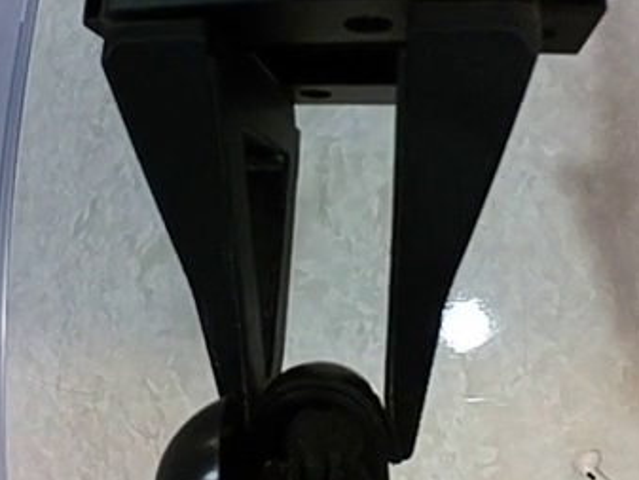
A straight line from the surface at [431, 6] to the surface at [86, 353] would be 58cm long.
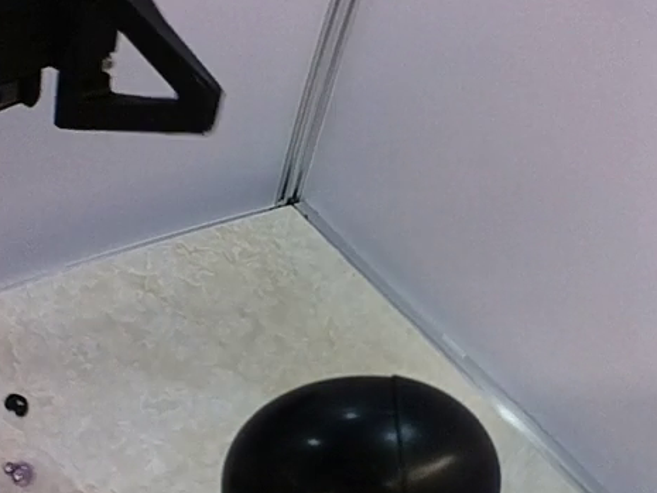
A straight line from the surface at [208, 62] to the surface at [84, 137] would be 18cm long.
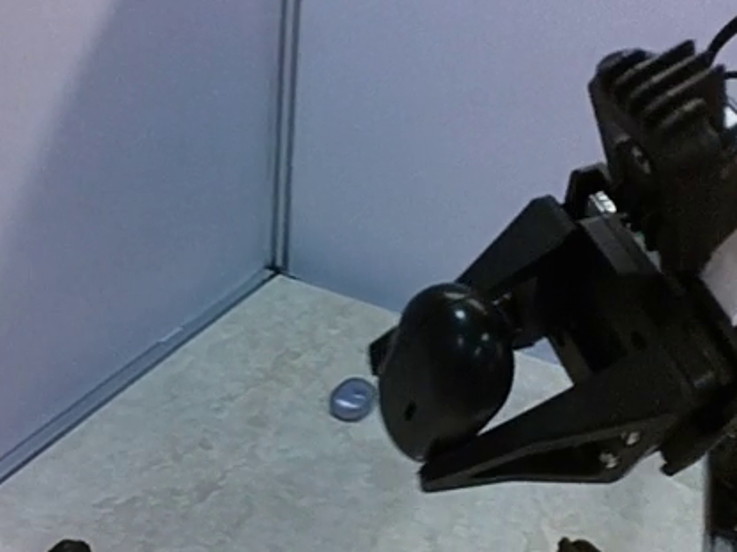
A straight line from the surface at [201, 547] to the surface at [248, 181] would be 57cm long.
